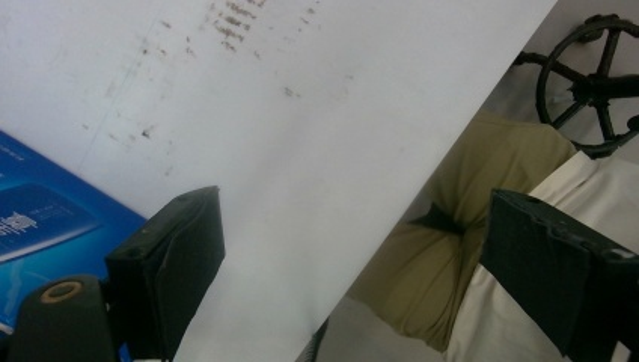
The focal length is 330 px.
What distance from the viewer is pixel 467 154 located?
1.539ft

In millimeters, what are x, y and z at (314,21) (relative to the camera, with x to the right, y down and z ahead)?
(-5, -147, 301)

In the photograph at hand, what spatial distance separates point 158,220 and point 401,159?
0.918 feet

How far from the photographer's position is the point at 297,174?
328mm

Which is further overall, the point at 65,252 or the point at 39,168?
the point at 39,168

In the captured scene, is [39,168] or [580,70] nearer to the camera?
[39,168]

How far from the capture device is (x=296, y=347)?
0.365 m

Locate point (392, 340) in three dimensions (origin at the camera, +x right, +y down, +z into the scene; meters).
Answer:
(0.244, 0.532, 1.093)

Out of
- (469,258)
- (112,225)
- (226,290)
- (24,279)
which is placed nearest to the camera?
(24,279)

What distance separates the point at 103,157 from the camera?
1.053 ft

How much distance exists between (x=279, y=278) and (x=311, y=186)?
106 mm

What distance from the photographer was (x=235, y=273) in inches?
13.65

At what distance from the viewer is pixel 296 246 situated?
342mm

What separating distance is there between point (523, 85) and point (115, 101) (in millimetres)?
1025

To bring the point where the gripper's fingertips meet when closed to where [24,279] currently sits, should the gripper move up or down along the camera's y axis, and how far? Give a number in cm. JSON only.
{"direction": "down", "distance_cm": 5.2}

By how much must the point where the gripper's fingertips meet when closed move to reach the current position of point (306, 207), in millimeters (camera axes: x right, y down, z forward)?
(-23, 19, 221)

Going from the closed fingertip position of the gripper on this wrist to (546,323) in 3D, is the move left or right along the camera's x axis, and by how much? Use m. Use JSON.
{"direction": "right", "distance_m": 0.042}

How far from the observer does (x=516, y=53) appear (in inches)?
12.18

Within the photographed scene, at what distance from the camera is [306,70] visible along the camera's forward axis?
1.014ft

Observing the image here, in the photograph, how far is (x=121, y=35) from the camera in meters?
0.300

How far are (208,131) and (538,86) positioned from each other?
0.875 metres

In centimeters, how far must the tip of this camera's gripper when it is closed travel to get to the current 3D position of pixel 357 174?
21.8

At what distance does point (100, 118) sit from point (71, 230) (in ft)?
0.381

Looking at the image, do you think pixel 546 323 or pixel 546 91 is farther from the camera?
pixel 546 91

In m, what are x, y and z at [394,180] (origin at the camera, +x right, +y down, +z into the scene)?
(0.075, -0.001, 0.331)

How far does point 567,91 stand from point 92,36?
1.127 meters

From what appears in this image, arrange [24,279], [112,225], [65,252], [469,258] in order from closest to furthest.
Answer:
[24,279] → [65,252] → [112,225] → [469,258]
